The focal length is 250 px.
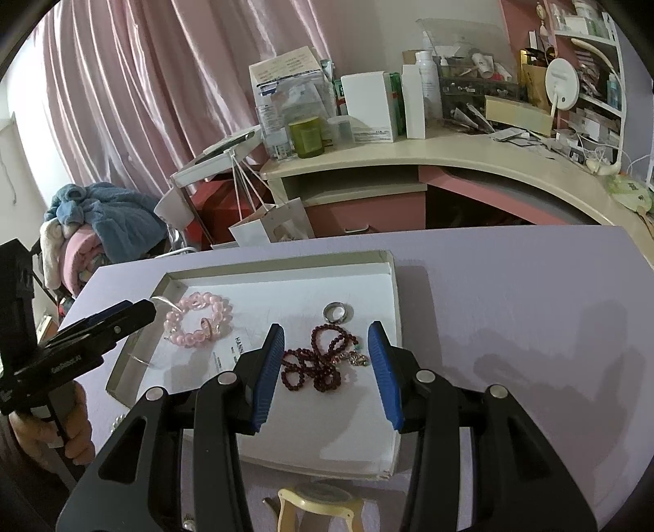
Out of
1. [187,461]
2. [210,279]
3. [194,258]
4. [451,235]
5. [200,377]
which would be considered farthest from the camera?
[194,258]

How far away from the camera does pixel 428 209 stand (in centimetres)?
61.8

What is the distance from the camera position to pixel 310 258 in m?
0.253

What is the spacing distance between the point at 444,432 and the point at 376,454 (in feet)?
0.368

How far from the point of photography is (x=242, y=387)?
2.93 inches

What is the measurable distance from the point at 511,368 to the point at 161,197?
135.5cm

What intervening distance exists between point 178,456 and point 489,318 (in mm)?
226

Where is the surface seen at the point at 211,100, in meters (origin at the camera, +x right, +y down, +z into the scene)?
(-0.437, -0.632, 0.736)

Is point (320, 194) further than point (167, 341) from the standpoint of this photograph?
Yes

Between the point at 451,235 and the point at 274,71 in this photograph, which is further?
the point at 274,71

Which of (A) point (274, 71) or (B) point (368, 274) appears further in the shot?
(A) point (274, 71)

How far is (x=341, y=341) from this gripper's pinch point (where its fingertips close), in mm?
77

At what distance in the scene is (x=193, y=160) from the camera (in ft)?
2.134

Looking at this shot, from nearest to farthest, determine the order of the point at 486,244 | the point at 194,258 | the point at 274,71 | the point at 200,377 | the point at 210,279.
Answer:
the point at 200,377, the point at 486,244, the point at 210,279, the point at 194,258, the point at 274,71

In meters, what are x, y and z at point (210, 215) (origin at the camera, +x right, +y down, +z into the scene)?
(-0.331, -0.144, 0.655)

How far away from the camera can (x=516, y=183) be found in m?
0.415

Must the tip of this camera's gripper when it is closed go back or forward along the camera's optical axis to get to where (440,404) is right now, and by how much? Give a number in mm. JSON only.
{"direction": "back", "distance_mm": 67}

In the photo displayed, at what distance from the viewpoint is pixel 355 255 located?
241mm

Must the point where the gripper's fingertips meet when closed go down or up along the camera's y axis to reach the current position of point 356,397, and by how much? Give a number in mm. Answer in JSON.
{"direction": "down", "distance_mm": 59}

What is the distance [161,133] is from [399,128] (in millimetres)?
918

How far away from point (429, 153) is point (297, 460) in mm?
575

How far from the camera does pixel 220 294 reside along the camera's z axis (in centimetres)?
27.8

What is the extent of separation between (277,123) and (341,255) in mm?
464

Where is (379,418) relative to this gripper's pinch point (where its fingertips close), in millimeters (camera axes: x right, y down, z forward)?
(35, 69, 20)

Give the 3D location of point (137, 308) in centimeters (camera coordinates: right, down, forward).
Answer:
(-13.9, 3.1, 14.5)

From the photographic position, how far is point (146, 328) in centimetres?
25.2

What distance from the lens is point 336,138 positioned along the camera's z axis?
590 mm
